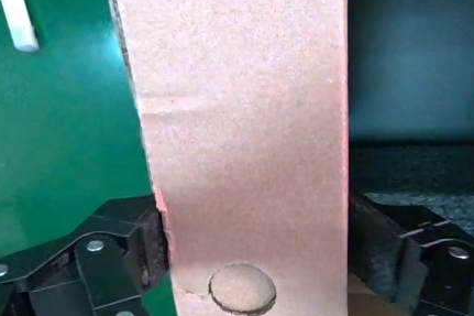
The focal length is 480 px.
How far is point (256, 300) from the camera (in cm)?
14.4
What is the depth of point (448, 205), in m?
0.334
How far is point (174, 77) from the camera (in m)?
0.124
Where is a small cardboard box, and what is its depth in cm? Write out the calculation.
Position in the image: (244, 141)
Opposite edges: (152, 186), (347, 155)
Size in pixels = √((347 - 152)² + (186 - 155)²) = 197 px
Actual size ≈ 5.4 cm
Depth = focal length × actual size / size in pixels = 480 × 5.4 / 197 = 13.2 cm
